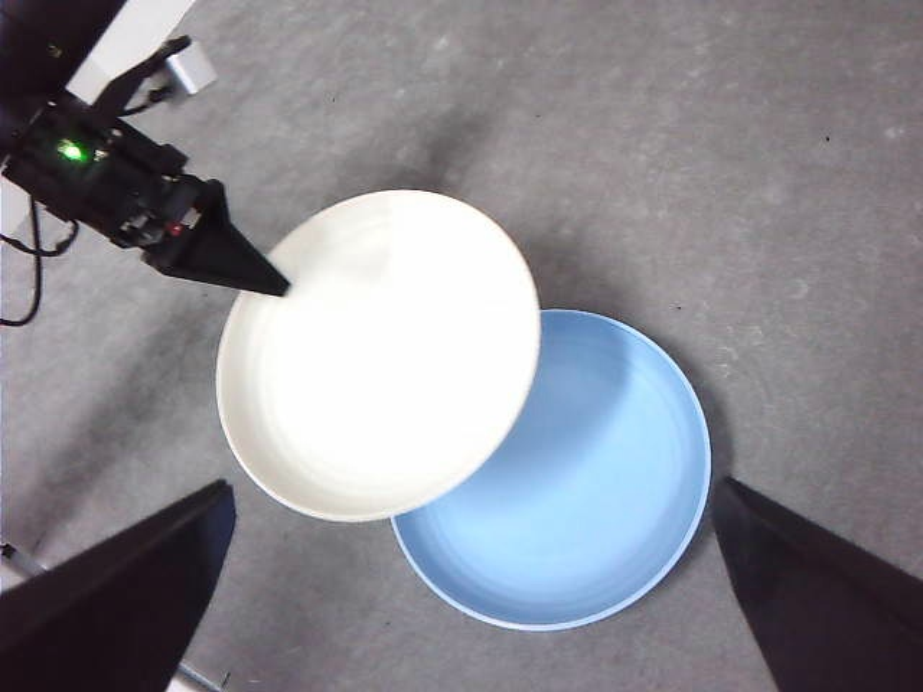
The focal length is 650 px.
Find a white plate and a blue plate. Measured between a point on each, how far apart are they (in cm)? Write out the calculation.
White plate: pixel (380, 355), depth ≈ 40.5 cm
Blue plate: pixel (576, 490), depth ≈ 40.1 cm
Gap in the image plane ≈ 14.8 cm
Depth gap = 40.5 - 40.1 = 0.4 cm
Total distance = √(gap in the image plane² + depth gap²) = √(14.8² + 0.4²) = 14.8 cm
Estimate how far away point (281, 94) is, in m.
0.72
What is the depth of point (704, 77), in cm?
53.2
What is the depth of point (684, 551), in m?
0.37
